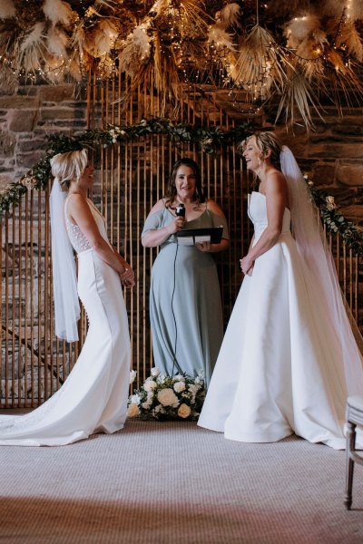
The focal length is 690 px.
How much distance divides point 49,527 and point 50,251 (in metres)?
3.76

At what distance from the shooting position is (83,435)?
4289 mm

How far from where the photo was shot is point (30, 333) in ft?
19.4

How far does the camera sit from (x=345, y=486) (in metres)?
3.10

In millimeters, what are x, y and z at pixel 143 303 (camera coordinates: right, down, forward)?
(-308, 256, 5633)

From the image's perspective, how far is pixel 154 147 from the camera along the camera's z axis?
5.89m

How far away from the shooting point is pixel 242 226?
18.7 ft

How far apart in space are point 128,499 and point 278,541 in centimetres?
80

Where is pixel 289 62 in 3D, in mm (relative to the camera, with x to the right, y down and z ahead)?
(868, -1682, 5516)

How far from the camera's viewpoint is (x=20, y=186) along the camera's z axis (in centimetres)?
558

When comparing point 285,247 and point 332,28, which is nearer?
point 285,247

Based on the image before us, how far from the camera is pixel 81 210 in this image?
4.64m

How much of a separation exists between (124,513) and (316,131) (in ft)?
14.1

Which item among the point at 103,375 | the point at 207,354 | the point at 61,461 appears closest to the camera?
the point at 61,461

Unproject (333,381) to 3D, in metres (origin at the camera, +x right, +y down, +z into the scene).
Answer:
(0.99, 0.71, 4.47)

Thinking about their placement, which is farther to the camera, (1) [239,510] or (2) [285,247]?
(2) [285,247]

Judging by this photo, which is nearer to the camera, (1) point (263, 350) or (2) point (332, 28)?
(1) point (263, 350)

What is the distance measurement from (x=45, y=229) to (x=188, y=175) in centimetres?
126

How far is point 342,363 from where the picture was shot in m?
4.52

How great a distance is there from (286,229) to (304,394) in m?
1.14

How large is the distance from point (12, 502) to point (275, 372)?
77.4 inches

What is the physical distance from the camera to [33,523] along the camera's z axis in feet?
8.82

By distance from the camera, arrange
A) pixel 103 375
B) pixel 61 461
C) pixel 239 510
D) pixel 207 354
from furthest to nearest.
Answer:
1. pixel 207 354
2. pixel 103 375
3. pixel 61 461
4. pixel 239 510
